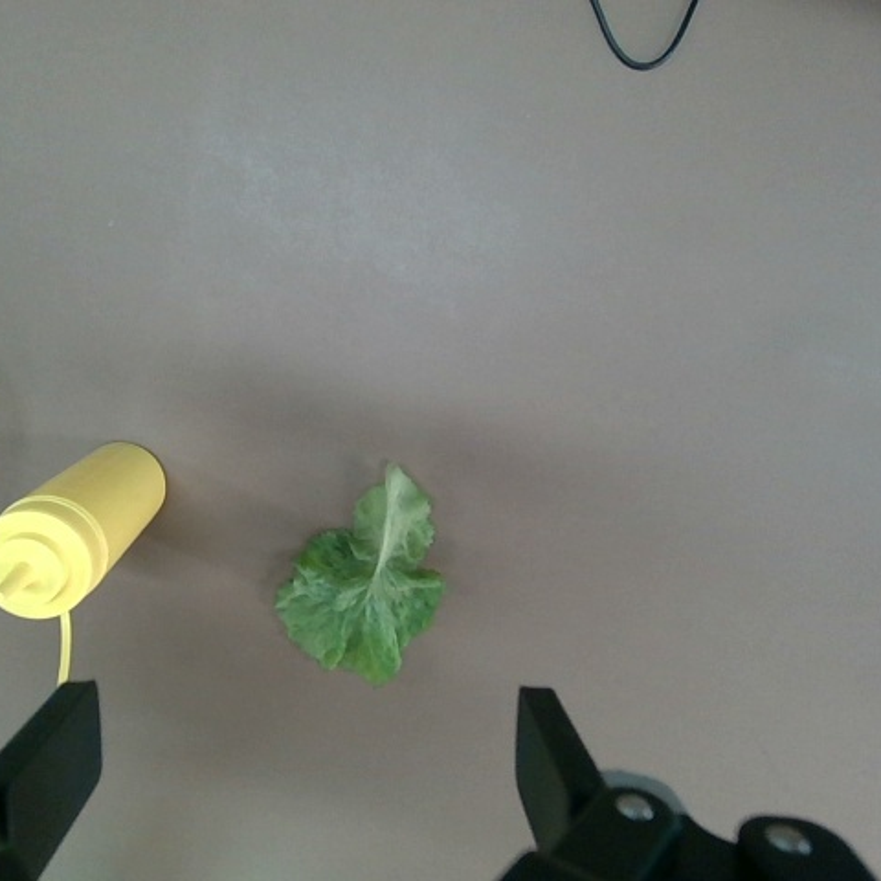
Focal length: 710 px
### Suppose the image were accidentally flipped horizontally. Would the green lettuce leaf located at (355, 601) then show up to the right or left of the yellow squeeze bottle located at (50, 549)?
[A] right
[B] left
B

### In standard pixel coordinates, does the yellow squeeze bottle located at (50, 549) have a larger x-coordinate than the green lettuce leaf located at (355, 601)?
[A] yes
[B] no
B

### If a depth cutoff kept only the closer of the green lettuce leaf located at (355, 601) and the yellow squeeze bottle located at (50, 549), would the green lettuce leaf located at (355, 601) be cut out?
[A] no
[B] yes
B

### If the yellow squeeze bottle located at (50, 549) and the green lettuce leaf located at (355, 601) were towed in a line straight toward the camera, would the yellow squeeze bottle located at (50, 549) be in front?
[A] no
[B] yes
B

